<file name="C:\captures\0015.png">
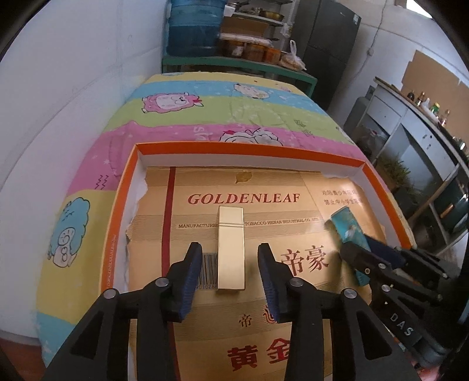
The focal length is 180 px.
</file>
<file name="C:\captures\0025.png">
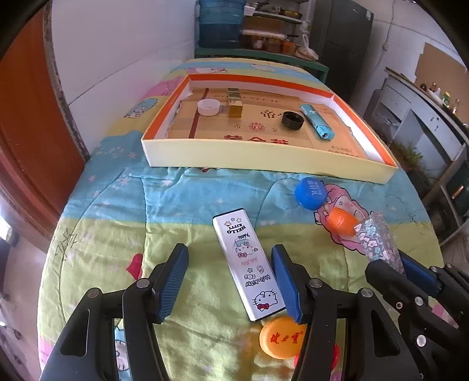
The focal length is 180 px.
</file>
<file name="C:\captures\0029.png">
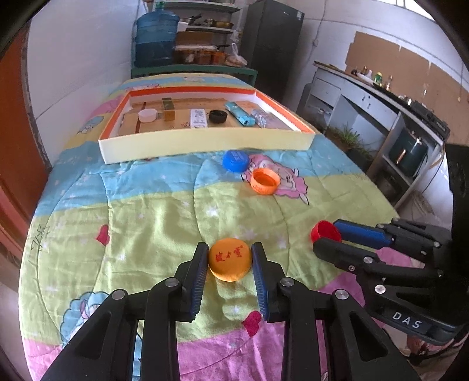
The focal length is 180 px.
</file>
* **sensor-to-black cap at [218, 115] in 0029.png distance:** 26.7 centimetres
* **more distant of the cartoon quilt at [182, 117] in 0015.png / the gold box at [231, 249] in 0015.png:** the cartoon quilt
